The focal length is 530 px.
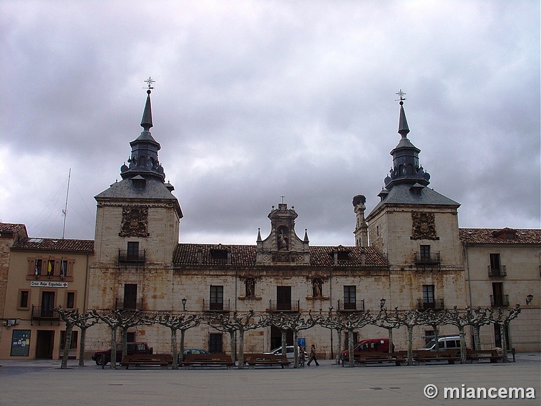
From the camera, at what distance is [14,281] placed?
1522 inches

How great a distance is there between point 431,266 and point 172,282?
2011 centimetres

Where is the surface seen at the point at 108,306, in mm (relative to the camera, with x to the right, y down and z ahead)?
(-11893, 7623, 39125)

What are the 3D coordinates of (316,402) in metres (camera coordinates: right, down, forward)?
(1.26, 5.48, 14.66)

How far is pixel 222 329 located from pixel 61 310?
10553 mm

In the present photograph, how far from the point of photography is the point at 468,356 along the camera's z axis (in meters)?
31.4

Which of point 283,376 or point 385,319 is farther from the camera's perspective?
point 385,319

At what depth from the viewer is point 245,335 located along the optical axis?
39.8 metres

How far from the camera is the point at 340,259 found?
42656 millimetres

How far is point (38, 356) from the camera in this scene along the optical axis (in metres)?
38.8

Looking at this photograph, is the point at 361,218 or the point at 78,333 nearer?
the point at 78,333

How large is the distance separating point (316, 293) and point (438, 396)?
25.3 metres

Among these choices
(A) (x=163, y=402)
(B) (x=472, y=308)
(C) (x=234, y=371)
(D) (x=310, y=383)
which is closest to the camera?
(A) (x=163, y=402)

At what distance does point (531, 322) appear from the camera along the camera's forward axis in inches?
1630

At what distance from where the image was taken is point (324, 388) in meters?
18.2

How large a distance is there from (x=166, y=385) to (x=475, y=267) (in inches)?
1198

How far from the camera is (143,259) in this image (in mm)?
40156

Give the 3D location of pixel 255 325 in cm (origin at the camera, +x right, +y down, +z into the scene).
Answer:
(-88, 744, 3228)

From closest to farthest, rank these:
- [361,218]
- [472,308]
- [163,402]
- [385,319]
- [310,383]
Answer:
[163,402]
[310,383]
[385,319]
[472,308]
[361,218]

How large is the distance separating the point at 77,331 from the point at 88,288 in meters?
3.59

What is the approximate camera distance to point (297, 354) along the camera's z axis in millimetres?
30812

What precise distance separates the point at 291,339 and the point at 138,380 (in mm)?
21276

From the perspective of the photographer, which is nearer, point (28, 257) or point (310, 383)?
point (310, 383)
